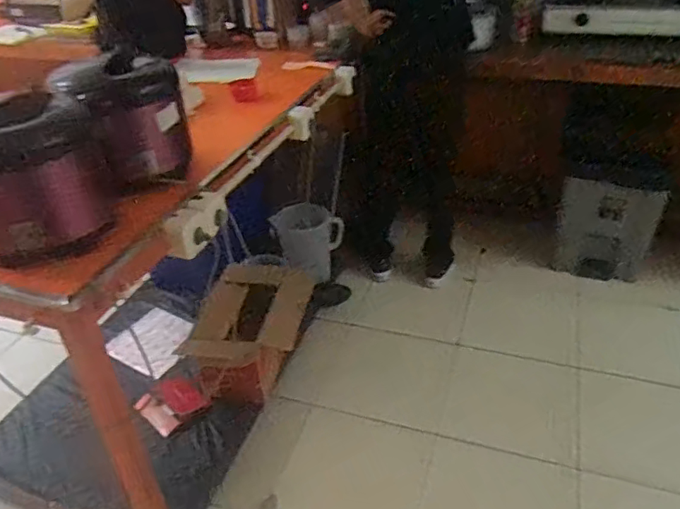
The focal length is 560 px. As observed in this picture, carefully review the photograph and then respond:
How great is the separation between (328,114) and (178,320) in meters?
0.887

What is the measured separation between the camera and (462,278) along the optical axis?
2.165 m

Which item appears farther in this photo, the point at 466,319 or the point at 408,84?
the point at 466,319

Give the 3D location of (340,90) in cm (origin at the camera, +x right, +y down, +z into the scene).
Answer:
(0.3, -55.4, 188.2)

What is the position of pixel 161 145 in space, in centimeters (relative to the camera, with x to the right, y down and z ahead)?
(-38.0, -23.2, 118.6)

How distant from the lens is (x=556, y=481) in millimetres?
1557

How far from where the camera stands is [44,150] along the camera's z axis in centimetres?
109.6

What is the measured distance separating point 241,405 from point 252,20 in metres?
1.474

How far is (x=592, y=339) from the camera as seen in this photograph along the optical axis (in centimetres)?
183.6

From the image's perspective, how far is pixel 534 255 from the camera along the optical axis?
6.583ft

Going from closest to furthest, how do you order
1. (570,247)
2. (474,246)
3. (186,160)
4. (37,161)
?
(37,161)
(186,160)
(570,247)
(474,246)

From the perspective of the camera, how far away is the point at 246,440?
5.276ft

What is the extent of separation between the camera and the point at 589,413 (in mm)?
1653

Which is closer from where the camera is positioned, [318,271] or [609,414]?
[609,414]

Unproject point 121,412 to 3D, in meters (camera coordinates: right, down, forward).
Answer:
(-0.605, 0.439, 1.546)

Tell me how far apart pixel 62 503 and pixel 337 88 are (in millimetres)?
1458

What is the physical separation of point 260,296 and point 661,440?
3.974 ft

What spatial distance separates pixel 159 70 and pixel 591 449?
152.8cm

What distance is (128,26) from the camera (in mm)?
2051

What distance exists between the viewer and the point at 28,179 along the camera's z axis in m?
1.111

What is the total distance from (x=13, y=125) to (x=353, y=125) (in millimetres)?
1177

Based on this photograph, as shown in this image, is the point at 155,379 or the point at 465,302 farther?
the point at 465,302

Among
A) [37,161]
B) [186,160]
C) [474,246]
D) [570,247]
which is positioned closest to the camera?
[37,161]
